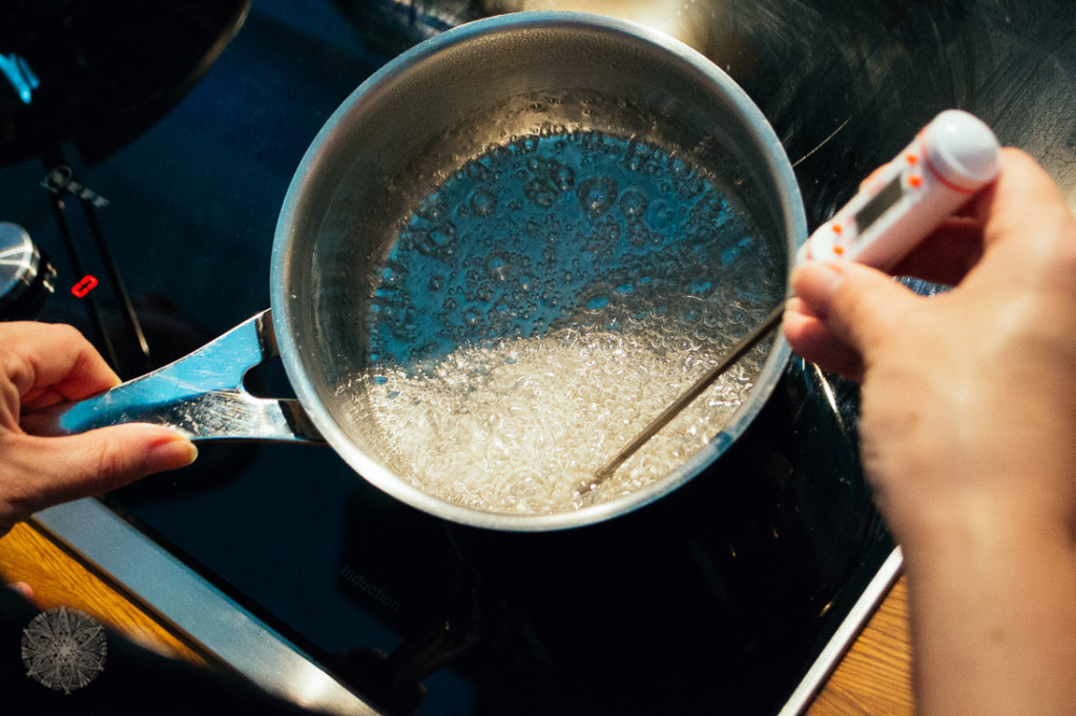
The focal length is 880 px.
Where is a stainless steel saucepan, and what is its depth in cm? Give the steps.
Location: (513, 276)
Endpoints: (56, 433), (771, 131)
Size in pixels = √((771 - 56)² + (433 - 131)²) = 776 px
Real size ≈ 24.0 cm
Distance from the camera = focal length × real size / size in pixels = 880 × 24.0 / 776 = 27.2 cm
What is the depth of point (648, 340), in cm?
26.0
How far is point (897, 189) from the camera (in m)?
0.17
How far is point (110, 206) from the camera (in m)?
0.29
